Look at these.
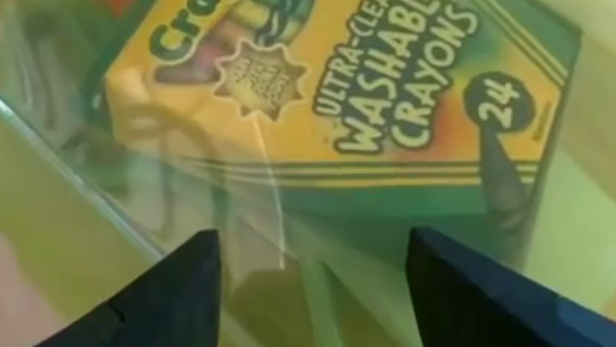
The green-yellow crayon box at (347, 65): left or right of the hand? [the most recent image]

right

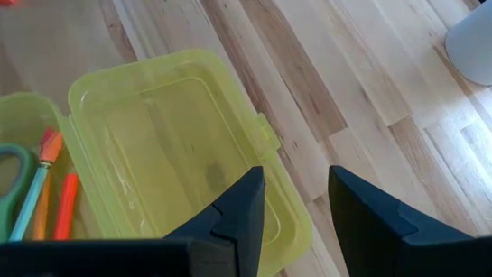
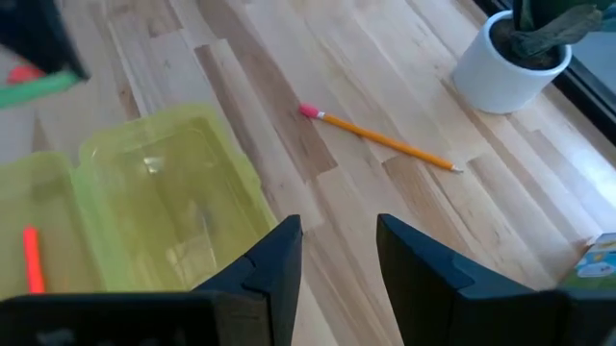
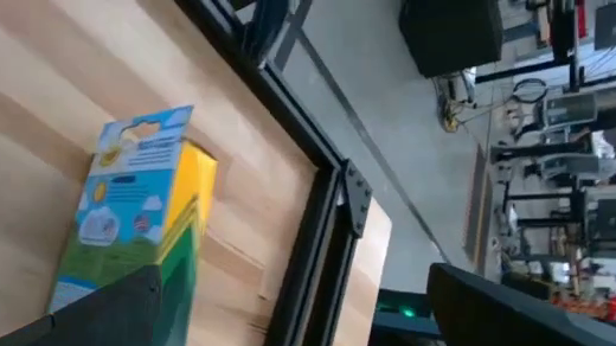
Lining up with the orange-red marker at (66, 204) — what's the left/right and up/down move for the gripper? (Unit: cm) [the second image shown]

17.6 to the left / 8.2 down

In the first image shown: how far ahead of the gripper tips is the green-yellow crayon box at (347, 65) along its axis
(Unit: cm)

7.4

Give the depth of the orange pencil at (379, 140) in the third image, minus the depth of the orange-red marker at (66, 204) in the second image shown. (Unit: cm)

13.7

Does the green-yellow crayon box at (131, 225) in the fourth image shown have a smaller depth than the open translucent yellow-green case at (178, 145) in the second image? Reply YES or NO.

YES.

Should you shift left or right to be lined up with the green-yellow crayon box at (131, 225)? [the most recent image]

left

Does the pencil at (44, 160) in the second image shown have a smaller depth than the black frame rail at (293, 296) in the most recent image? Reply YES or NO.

YES.

